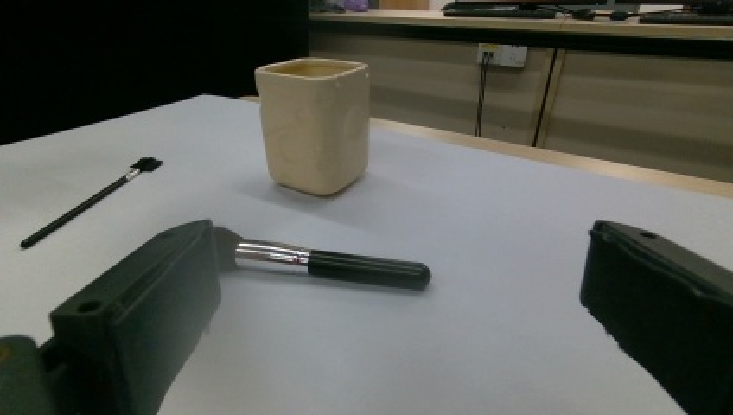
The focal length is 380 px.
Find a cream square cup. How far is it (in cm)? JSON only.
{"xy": [313, 123], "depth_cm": 31.0}
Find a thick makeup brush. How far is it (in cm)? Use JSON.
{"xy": [334, 263], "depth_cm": 25.0}
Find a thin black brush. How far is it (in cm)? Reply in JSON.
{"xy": [87, 203], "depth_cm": 33.6}
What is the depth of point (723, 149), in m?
1.193
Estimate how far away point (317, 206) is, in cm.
33.9
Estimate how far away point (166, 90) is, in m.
0.920
